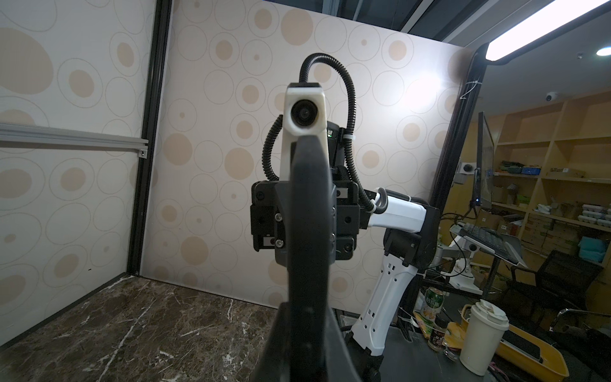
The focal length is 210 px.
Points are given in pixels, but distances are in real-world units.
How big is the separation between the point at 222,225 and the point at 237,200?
0.109 metres

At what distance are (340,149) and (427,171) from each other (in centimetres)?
60.2

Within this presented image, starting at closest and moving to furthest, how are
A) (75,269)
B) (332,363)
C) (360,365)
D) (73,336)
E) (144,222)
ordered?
(332,363) < (360,365) < (73,336) < (75,269) < (144,222)

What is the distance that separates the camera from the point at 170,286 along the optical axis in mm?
728

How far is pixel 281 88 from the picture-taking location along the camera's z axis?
0.724m

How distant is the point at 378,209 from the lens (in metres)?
0.363

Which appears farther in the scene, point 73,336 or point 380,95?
point 380,95

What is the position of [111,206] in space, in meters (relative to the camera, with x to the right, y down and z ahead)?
(-0.601, 0.045, 0.671)

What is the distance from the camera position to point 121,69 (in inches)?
24.00

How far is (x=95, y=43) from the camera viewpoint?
20.80 inches

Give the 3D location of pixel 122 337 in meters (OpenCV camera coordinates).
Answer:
(-0.441, 0.335, 0.522)

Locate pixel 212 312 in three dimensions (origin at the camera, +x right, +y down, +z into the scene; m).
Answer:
(-0.279, 0.350, 0.660)

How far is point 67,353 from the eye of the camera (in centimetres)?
46.0

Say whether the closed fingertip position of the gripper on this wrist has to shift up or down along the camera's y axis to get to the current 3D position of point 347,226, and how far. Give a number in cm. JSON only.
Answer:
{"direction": "up", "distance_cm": 2.0}

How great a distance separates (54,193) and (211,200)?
37.6 cm

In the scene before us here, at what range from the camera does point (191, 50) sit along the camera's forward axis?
71.8 cm

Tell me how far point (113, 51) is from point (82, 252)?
533 millimetres

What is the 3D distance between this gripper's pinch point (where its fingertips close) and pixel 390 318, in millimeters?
472

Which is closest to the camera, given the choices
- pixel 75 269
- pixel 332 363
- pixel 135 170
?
pixel 332 363

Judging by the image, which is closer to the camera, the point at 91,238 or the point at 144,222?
the point at 91,238

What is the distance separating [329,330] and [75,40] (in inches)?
30.17

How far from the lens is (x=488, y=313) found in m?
0.643

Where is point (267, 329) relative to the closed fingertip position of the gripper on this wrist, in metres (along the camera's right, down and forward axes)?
(-0.106, 0.340, 0.553)

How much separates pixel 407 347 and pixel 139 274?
98.5cm

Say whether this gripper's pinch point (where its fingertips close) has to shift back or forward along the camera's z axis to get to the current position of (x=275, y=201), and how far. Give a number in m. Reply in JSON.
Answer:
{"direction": "forward", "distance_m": 0.090}

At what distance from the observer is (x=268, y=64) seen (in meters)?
0.715

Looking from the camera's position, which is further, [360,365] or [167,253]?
[167,253]
